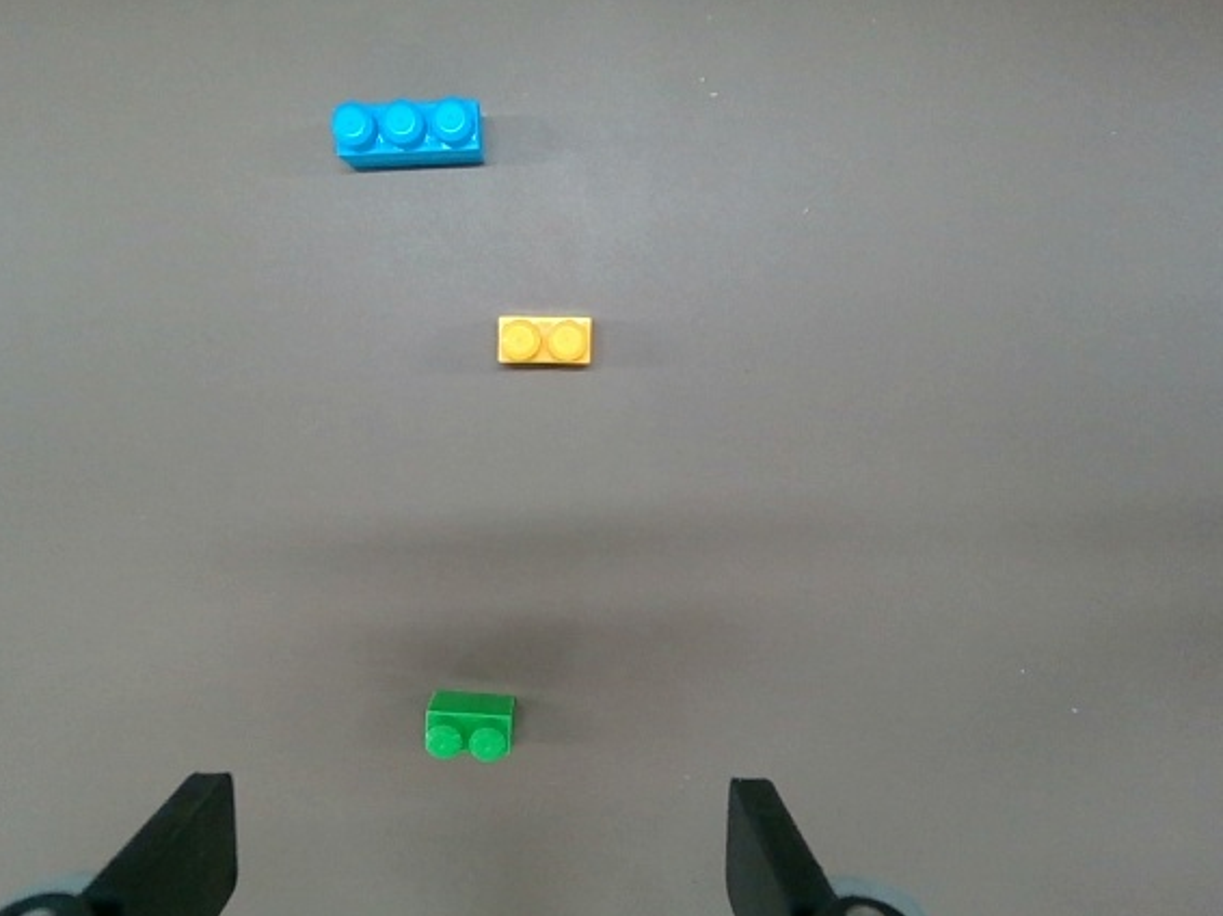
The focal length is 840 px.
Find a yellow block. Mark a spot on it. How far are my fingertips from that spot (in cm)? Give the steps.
Where the fingertips would meet: at (485, 796), depth ≈ 16.4 cm
Yellow block: at (528, 340), depth ≈ 55.9 cm
Forward = object depth − fingertip depth = 55.9 − 16.4 = 39.5 cm
Right of the fingertips ≈ 0.4 cm
Down from the fingertips ≈ -15.6 cm
Total distance = √(forward² + right² + down²) = √(39.5² + 0.4² + (-15.6)²) = 42.5 cm
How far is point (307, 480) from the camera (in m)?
0.620
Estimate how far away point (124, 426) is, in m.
0.616
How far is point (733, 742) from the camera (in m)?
0.648
